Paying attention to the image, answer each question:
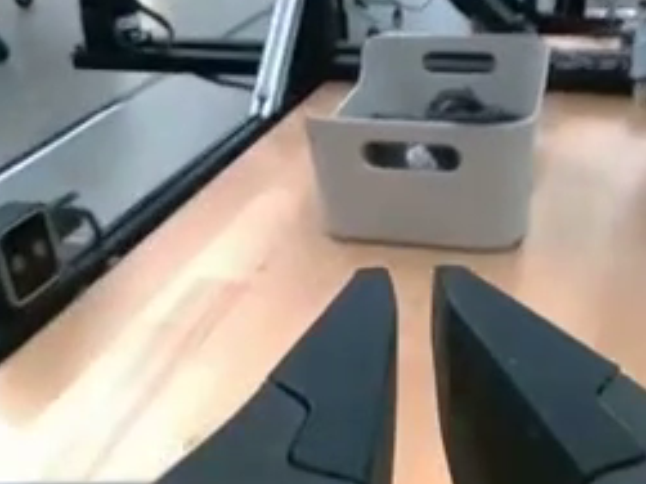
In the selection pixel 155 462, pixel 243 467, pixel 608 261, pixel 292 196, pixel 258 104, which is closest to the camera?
pixel 243 467

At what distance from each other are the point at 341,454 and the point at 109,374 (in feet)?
1.25

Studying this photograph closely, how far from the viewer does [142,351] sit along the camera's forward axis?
0.44 metres

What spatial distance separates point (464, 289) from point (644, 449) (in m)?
0.04

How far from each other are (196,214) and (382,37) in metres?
0.21

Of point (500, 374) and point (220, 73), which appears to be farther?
point (220, 73)

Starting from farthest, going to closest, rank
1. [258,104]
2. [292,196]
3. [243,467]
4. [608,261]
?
[258,104]
[292,196]
[608,261]
[243,467]

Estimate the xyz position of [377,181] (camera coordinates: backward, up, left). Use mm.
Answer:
(-515, 38, -34)

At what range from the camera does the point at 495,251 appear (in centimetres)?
51.5

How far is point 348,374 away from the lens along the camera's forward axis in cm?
7.4

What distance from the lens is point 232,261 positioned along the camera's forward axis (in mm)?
518

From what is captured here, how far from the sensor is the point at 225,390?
40.7 centimetres

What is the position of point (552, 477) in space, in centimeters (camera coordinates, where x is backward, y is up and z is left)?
(-7.0, -1.9, -1.9)

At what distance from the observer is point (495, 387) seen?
0.08 meters

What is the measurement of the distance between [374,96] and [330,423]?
63.1cm

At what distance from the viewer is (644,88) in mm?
716

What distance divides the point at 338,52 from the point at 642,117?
310 mm

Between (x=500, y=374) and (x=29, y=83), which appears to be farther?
(x=29, y=83)

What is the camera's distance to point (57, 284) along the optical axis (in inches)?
18.85

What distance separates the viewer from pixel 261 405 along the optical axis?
0.229 ft

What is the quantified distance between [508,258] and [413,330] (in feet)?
0.31

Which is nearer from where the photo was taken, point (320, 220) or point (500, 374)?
point (500, 374)

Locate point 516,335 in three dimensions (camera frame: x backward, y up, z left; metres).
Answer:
(-0.083, -0.009, -0.019)
